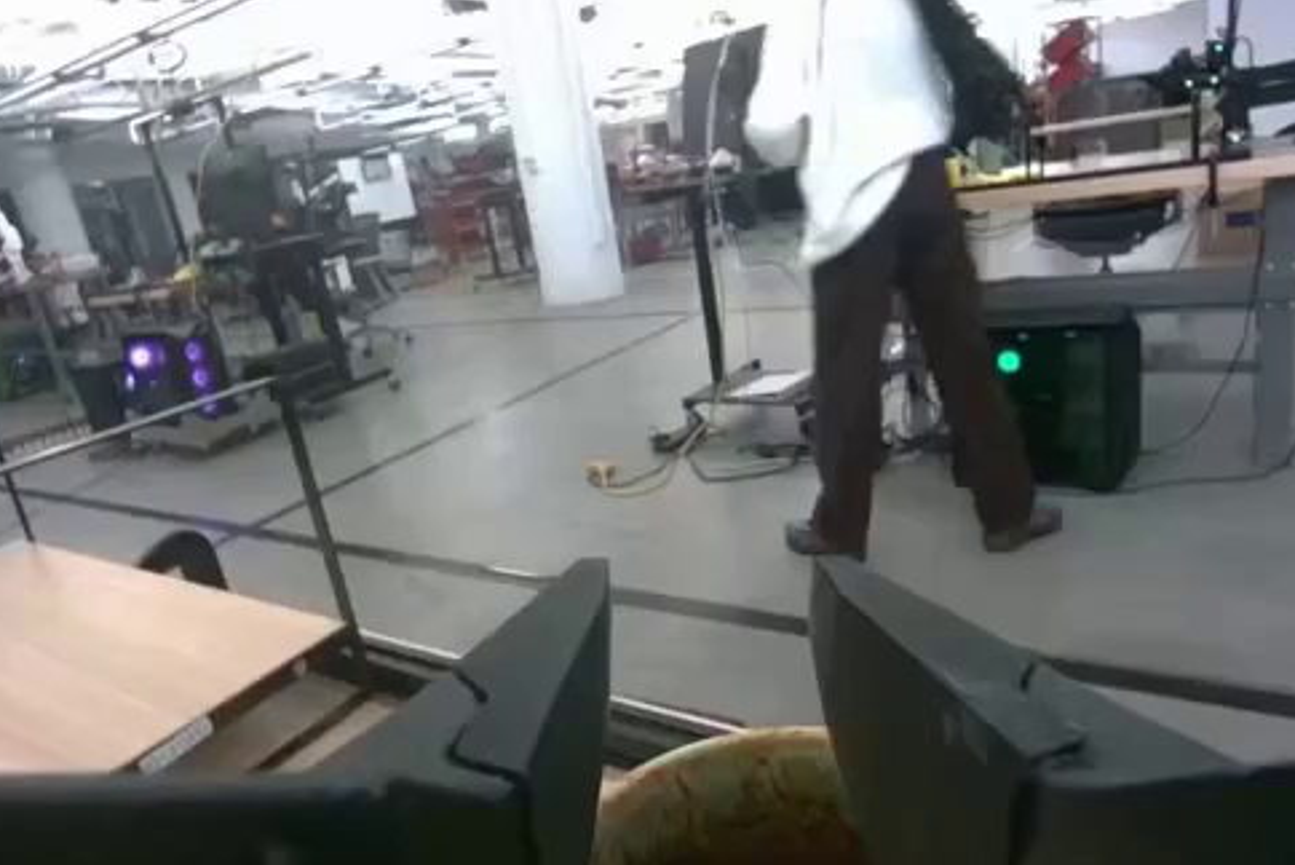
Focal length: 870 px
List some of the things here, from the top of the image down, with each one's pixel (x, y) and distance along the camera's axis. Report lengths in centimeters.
black office chair: [1095, 228], 251.3 cm
black office chair: [373, 290], 533.0 cm
black computer tower: [164, 368], 454.6 cm
black computer tower: [1071, 378], 247.6 cm
black office chair: [191, 555], 67.3 cm

